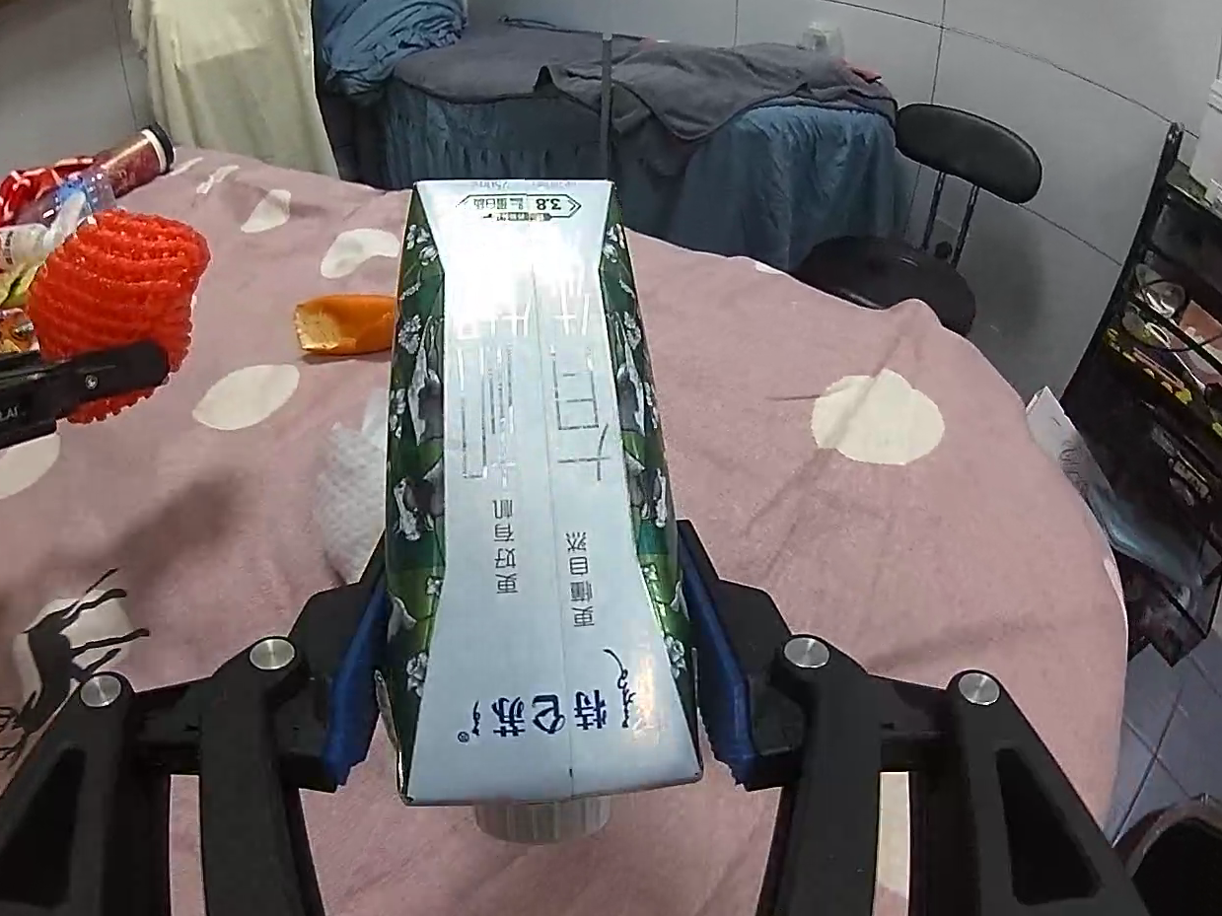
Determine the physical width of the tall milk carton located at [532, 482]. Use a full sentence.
From the image, the width of the tall milk carton located at [532, 482] is estimated at 4.6 centimetres.
